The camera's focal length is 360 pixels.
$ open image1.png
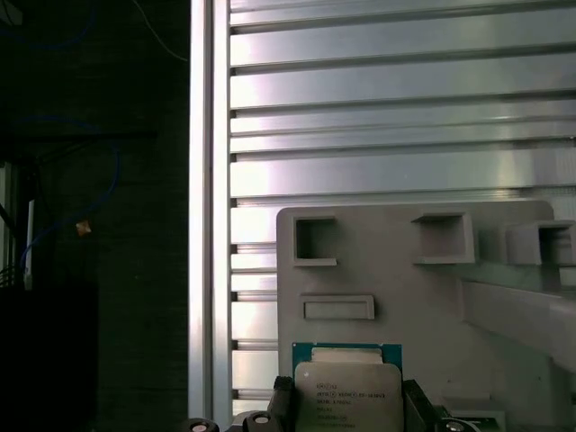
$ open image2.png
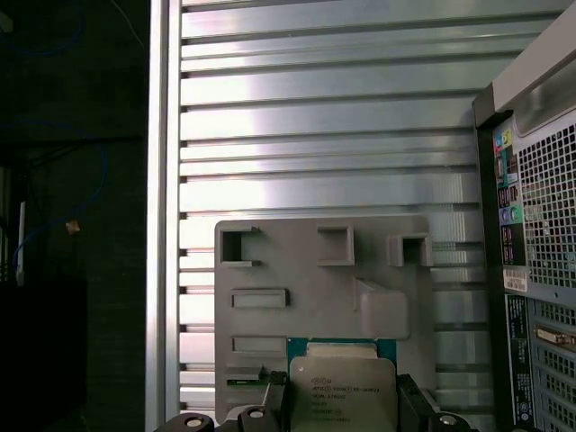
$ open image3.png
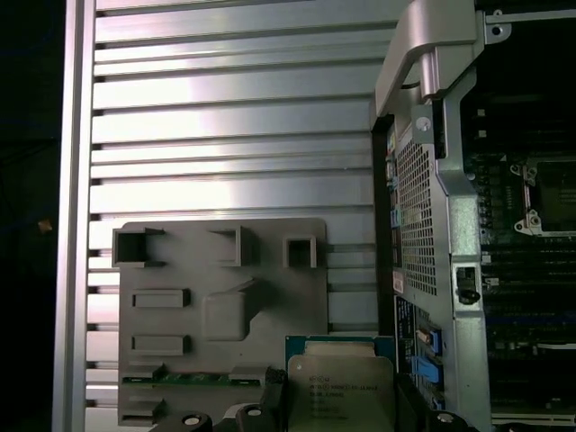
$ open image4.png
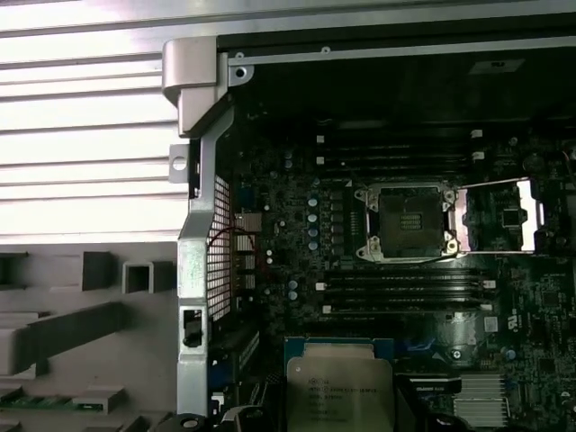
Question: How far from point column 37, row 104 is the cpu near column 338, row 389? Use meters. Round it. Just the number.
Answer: 0.44

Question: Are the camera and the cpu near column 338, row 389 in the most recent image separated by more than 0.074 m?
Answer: Yep.

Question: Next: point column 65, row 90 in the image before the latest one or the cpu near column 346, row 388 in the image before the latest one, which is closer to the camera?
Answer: cpu near column 346, row 388 in the image before the latest one

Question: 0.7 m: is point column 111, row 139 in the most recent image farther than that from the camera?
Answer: Nope.

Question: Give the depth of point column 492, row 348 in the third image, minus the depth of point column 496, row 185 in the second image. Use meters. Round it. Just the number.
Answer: -0.07

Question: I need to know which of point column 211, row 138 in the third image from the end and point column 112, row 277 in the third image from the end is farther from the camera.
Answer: point column 112, row 277 in the third image from the end

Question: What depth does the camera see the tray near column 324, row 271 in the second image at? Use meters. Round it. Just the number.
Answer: 0.36

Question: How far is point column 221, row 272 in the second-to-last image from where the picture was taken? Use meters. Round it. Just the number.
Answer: 0.37

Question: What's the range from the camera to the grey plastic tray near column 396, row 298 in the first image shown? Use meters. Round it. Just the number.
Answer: 0.28

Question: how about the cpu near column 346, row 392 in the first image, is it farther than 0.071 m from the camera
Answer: Yep.

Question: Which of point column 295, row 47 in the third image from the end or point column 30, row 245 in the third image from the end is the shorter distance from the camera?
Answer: point column 295, row 47 in the third image from the end

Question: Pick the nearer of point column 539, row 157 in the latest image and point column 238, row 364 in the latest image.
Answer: point column 238, row 364 in the latest image

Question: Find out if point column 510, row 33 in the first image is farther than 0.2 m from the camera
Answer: Yep.

